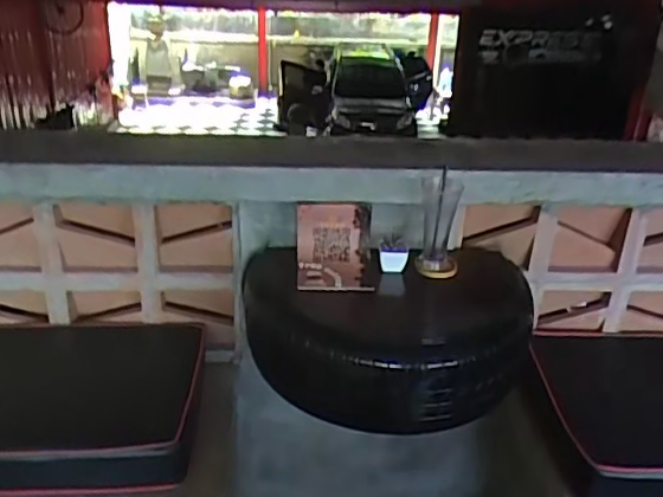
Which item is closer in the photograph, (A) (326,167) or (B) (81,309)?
(A) (326,167)

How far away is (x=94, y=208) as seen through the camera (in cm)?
123.9

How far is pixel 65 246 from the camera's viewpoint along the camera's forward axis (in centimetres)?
130.1

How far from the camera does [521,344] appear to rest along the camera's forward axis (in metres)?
1.227

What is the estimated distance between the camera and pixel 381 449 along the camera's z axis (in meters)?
1.660

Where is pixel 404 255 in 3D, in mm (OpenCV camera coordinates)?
(137, 12, 1270)

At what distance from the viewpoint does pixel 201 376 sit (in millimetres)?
1440

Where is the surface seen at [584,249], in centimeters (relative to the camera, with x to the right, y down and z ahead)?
(56.1, 0.1, 149.8)

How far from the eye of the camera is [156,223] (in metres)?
1.287

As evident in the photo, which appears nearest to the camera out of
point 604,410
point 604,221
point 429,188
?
point 429,188

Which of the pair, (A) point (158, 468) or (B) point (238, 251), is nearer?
(A) point (158, 468)

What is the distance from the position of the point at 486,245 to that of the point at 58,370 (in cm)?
100.1

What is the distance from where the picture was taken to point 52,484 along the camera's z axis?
3.694 ft

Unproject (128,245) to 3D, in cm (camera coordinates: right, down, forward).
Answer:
(-39.8, -0.6, 132.2)

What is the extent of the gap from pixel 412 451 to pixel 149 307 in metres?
0.743

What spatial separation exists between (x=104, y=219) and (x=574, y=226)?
38.02 inches

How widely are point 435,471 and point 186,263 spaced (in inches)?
33.05

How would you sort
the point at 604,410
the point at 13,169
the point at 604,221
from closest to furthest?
the point at 13,169 → the point at 604,221 → the point at 604,410

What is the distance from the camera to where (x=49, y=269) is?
4.346 ft

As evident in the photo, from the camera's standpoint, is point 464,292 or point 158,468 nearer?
point 158,468

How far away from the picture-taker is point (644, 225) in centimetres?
148.6

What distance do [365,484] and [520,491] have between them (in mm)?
437

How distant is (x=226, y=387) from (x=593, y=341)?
2.837ft
